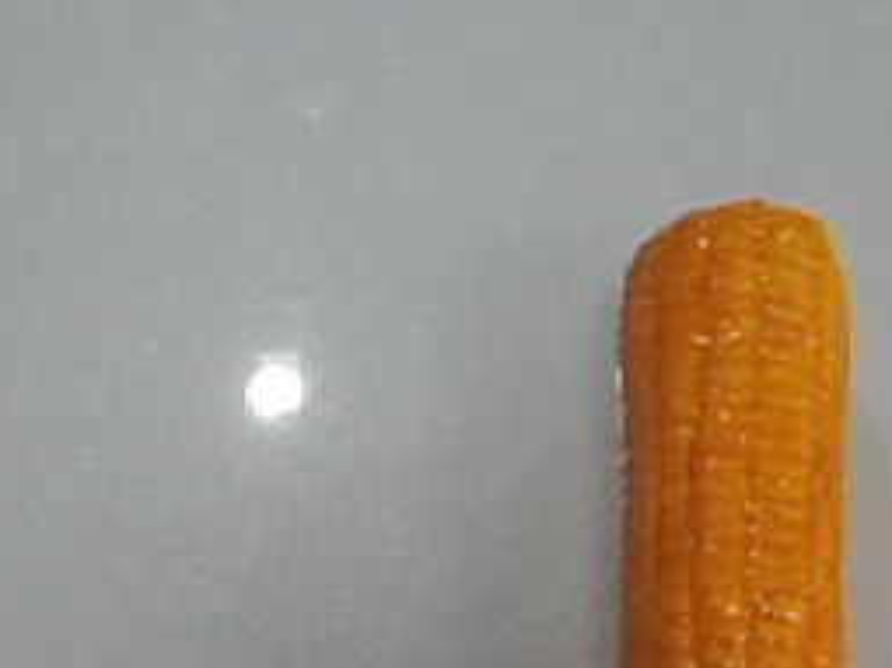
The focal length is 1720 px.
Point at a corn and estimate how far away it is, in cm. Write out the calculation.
Position in the image: (736, 302)
Edge pixels: (624, 564), (841, 564)
Apparent size = 841 - 624 = 217 px
Actual size ≈ 3.8 cm
Distance = focal length * actual size / apparent size = 1720 * 3.8 / 217 = 30.1 cm
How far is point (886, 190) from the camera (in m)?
0.38
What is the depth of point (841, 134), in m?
0.39
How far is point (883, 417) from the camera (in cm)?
35.4
